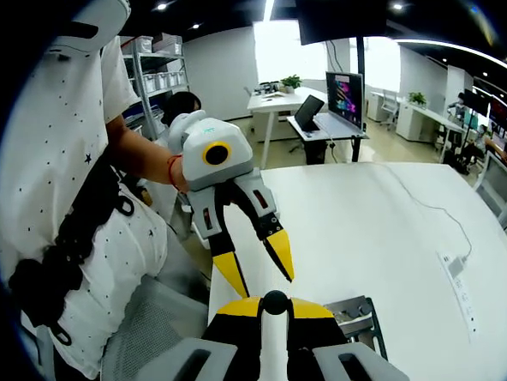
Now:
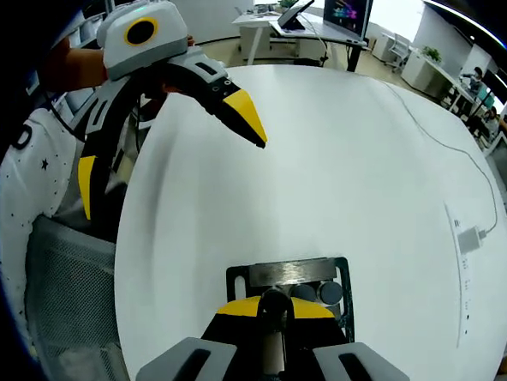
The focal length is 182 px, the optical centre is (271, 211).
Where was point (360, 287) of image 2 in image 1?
[380, 311]
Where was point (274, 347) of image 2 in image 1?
hidden
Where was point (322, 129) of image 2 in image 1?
[344, 221]
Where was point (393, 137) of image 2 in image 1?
[391, 214]
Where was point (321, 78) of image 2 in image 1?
[333, 173]
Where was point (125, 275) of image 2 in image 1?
hidden
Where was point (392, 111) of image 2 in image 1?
[390, 191]
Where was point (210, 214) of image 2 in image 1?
[286, 283]
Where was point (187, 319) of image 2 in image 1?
[278, 347]
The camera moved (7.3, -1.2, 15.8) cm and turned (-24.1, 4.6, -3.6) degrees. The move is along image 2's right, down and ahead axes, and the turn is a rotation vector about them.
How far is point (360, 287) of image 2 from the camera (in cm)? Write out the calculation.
Same point in image 1: (380, 311)
Lens distortion: too large to triangulate
Depth: about 18.6 cm
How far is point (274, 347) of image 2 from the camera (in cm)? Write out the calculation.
Same point in image 1: hidden, so can't triangulate
Depth: about 13.9 cm
